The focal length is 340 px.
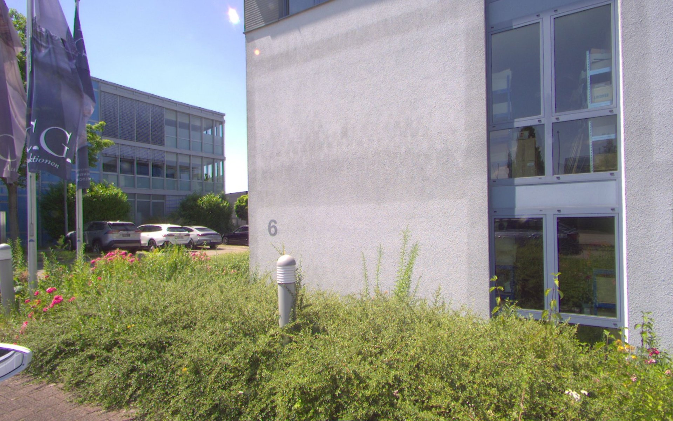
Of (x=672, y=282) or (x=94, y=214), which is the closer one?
(x=672, y=282)

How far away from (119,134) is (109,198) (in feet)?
23.8

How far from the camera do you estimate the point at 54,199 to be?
20661 mm

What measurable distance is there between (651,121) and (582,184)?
3.83ft

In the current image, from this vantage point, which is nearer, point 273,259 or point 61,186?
point 273,259

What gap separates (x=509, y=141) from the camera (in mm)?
6551

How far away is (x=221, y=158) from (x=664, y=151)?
33.3 metres

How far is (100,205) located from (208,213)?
7902 millimetres

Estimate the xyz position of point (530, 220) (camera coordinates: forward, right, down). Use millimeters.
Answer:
(5948, 3345, 51)

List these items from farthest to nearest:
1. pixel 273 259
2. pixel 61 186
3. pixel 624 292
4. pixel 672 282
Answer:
1. pixel 61 186
2. pixel 273 259
3. pixel 624 292
4. pixel 672 282

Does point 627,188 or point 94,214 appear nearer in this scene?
point 627,188

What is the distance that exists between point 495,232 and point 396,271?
198cm

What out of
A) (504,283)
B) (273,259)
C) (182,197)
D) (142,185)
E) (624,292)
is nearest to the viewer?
(624,292)

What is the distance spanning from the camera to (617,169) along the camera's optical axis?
5395 millimetres

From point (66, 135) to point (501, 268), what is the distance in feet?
26.0

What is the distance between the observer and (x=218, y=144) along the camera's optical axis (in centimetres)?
3381

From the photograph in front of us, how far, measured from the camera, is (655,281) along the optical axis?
5.00 m

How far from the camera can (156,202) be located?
2899 centimetres

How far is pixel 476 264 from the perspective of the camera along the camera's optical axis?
6.20m

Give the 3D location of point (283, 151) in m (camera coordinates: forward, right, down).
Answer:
(8.37, -1.30, -1.53)

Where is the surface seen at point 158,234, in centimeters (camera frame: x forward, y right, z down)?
(1879, -971, 90)

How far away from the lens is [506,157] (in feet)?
21.5

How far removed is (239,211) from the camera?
121 ft
